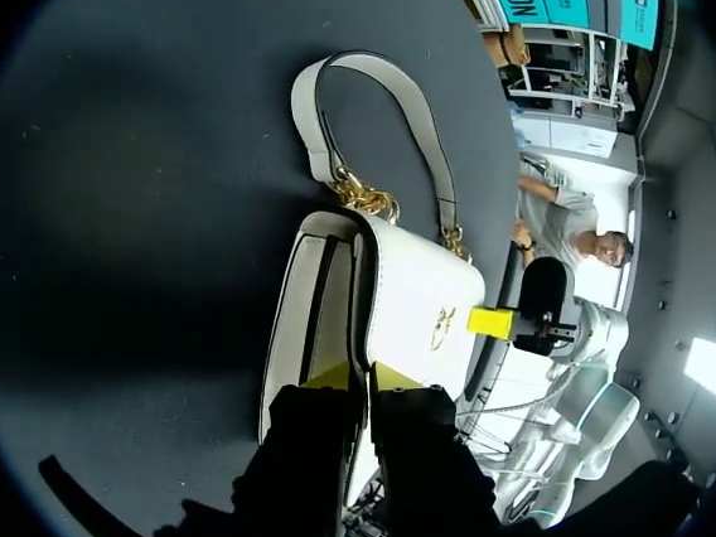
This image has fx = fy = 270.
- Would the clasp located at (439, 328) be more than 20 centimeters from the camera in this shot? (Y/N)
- N
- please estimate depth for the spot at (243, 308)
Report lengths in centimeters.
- 10.6 centimeters
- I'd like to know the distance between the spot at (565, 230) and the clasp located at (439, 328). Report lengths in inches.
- 57.7 inches
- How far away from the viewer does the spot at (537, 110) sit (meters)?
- 2.641 meters
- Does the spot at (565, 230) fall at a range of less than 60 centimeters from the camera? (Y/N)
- N
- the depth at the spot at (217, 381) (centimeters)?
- 10.0 centimeters
